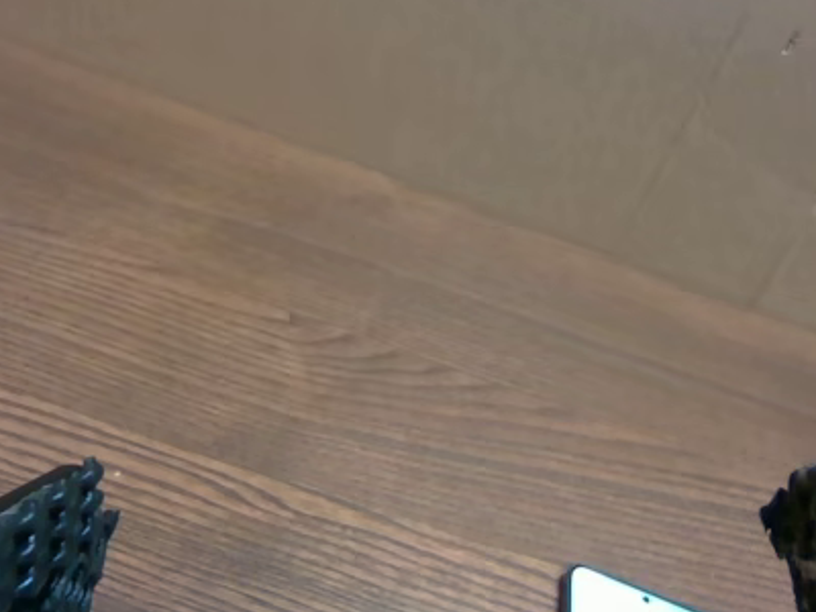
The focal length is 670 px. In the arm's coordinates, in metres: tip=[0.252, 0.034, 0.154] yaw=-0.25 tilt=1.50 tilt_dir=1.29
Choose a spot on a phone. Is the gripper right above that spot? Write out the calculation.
Phone: at (608, 602)
Spot straight below the gripper: below the picture
Error right in the picture ≈ 0.148 m
Error up in the picture ≈ 0.116 m
Picture right, in the arm's axes = (cos(yaw), sin(yaw)) = (cos(-0.25), sin(-0.25)) = (0.969, -0.247)
Picture up, in the arm's axes = (-sin(yaw), cos(yaw)) = (0.247, 0.969)
Move = error right × picture right + error up × picture up = 0.148 × (0.969, -0.247) + 0.116 × (0.247, 0.969) = (0.172, 0.076) m
New position = tip + move = (0.252, 0.034) + (0.172, 0.076) = (0.424, 0.110) m
Distance to move = √(0.172² + 0.076²) = 0.188 m
Lined up (within 0.02 m)? 0.188 ≥ 0.02, so no
